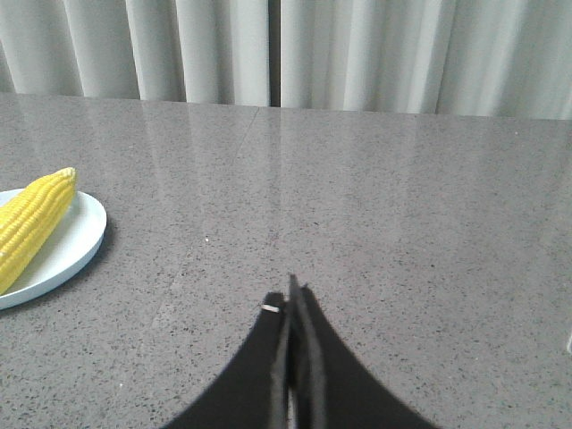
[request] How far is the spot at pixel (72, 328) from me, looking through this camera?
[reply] It's about 0.352 metres away.
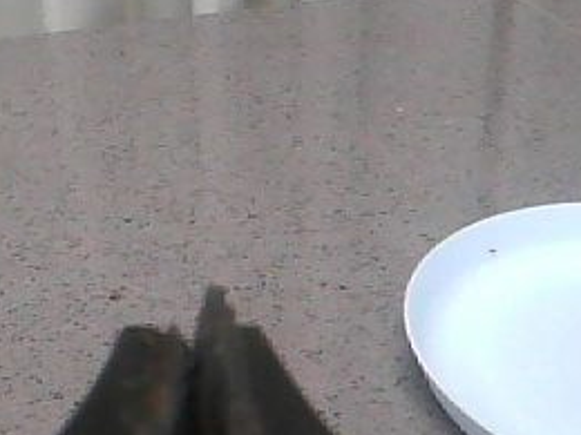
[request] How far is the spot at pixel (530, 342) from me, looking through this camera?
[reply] It's about 0.440 metres away.
